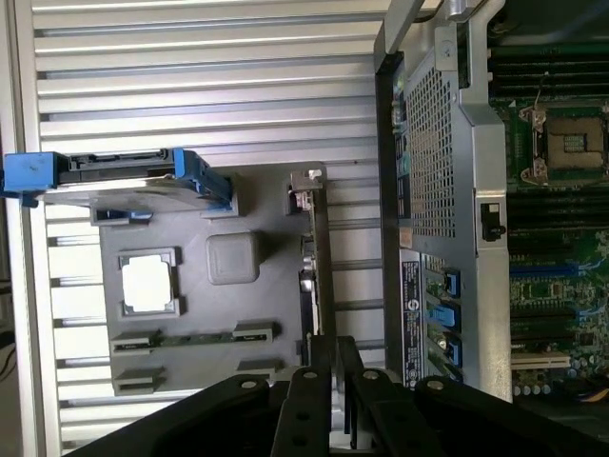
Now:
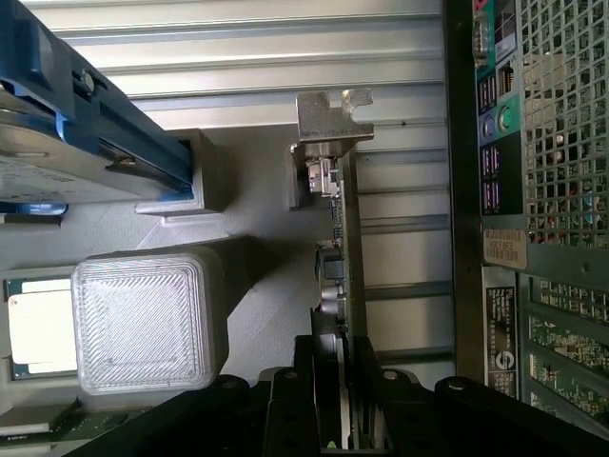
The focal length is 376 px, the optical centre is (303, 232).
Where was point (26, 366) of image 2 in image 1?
[132, 307]
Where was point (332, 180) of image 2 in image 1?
[308, 202]
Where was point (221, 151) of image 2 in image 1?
[244, 180]
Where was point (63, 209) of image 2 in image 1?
[150, 215]
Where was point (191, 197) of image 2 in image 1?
[230, 209]
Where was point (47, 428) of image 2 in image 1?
[147, 341]
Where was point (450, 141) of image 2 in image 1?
[380, 175]
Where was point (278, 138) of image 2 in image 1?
[278, 171]
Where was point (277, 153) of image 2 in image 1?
[278, 181]
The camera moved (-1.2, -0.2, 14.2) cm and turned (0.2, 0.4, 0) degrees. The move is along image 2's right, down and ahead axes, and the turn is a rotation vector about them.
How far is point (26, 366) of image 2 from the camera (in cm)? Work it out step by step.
In image 1: (132, 307)
Lens distortion: small
Corrected for the turn = (132, 307) rotated by (-0.2, -0.4, 0) degrees = (129, 309)
Shift in x = 129 - 26 = 103 px
Pixels from centre = 129 - 303 = -174 px
Depth = (focal length · move right - pixels from centre · move ahead) / shift = (376 · (-1.2) - (-174) · 14.2) / 103 = (-451.2 - (-2470.8)) / 103 = 2019.6 / 103 = 19.6 cm
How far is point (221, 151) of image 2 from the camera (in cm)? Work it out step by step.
In image 1: (244, 180)
Lens distortion: small
Corrected for the turn = (244, 180) rotated by (-0.2, -0.4, 0) degrees = (241, 181)
Shift in y = 181 - 151 = 30 px
Pixels from centre = 181 - 232 = -51 px
Depth = (focal length · move down - pixels from centre · move ahead) / shift = (376 · (-0.2) - (-51) · 14.2) / 30 = (-75.2 - (-724.2)) / 30 = 649 / 30 = 21.6 cm
